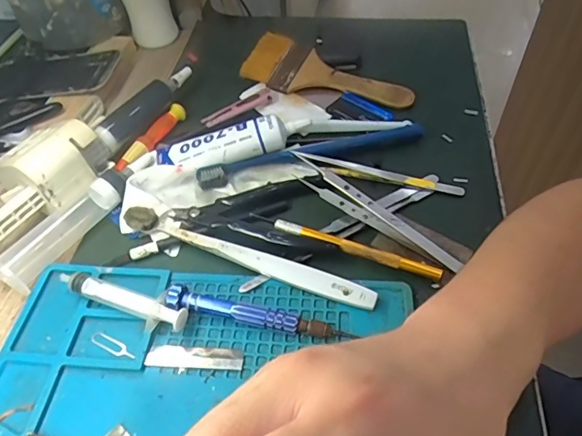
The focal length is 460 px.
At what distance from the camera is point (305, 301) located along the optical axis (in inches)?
11.77

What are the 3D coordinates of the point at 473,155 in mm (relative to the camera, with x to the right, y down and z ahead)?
(147, -50, 376)

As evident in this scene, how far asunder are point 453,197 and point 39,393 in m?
0.304

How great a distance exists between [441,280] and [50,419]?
0.802 feet

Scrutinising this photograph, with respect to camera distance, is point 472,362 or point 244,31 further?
point 244,31

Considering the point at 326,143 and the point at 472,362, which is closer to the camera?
the point at 472,362

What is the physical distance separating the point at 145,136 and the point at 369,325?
247 mm

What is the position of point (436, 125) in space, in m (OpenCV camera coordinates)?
(0.129, -0.082, 0.411)

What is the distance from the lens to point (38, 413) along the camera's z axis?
25.7cm

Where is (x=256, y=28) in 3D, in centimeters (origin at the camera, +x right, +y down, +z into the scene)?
(-3.9, -21.3, 52.3)

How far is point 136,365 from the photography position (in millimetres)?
273

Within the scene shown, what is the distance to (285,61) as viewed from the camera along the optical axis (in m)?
0.453

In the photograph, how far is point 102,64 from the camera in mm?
455

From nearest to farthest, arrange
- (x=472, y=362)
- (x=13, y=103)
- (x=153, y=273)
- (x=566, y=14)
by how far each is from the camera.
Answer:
(x=472, y=362) → (x=153, y=273) → (x=13, y=103) → (x=566, y=14)

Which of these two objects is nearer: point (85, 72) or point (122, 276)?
point (122, 276)

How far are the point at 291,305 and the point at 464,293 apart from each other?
0.119m

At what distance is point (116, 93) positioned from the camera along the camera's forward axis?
0.454 metres

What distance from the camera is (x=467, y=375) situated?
164 millimetres

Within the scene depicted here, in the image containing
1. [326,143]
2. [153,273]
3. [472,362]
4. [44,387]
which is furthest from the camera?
[326,143]

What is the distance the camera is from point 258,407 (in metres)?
0.134

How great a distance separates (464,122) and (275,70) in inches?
7.19

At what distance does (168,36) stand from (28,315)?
0.356 metres

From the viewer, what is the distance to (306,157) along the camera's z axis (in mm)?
373
